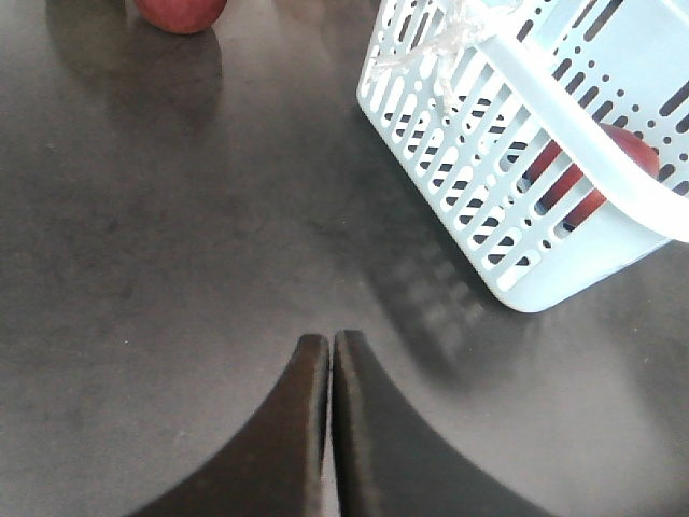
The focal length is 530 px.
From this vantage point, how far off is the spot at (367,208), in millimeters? 379 millimeters
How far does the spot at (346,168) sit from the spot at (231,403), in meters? 0.189 meters
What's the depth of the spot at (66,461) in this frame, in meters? 0.249 meters
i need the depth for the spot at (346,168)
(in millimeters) 395 millimeters
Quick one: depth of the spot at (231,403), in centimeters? 28.2 centimeters
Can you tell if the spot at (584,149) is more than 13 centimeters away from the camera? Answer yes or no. yes
